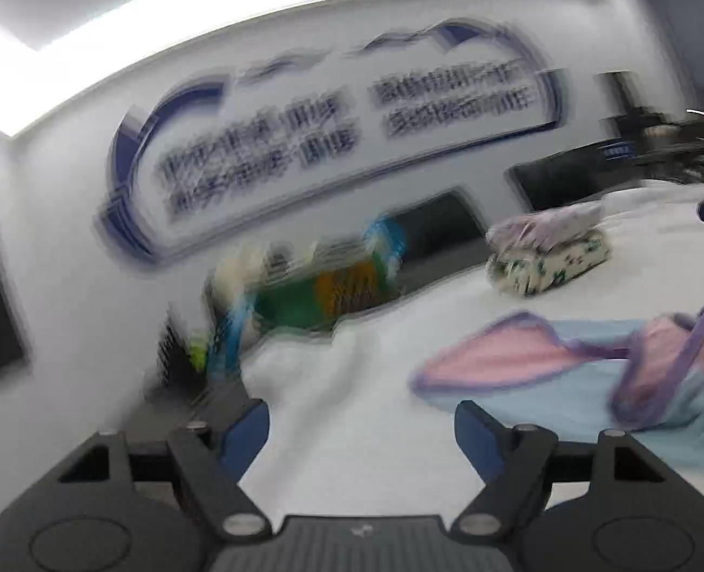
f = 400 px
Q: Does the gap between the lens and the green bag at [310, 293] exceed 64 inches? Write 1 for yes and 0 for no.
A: 0
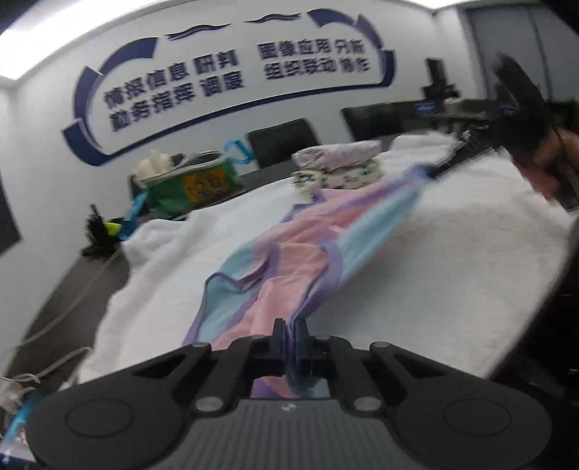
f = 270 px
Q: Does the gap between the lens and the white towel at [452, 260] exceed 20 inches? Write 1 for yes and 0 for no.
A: 0
